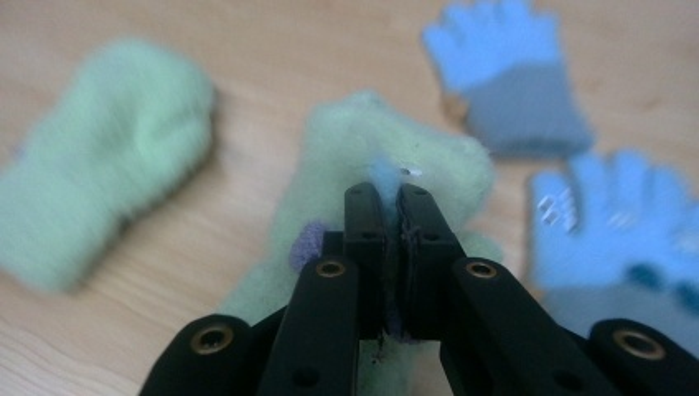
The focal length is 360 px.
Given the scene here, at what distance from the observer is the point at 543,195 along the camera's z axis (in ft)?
0.549

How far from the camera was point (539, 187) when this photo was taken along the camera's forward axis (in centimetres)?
17.0

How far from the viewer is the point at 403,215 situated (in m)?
0.089

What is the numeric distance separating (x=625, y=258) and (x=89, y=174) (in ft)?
0.733

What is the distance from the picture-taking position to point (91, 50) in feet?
0.673

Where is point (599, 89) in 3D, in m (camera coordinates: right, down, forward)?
(0.150, -0.065, 0.214)

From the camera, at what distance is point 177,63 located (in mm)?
167

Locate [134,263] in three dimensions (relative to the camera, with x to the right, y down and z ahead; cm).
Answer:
(-8.9, 2.7, 14.8)

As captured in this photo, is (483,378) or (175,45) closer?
(483,378)

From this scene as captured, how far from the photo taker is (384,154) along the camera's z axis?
10.3 cm

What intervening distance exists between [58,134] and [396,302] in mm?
162

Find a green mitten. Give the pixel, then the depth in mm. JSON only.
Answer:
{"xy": [388, 155], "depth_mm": 103}

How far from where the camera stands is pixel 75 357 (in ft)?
0.426

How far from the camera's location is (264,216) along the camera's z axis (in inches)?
6.35

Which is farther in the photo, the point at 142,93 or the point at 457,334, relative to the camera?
the point at 142,93

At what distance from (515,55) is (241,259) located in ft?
0.613

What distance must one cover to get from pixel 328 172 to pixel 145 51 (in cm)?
12.3

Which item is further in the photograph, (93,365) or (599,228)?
(599,228)
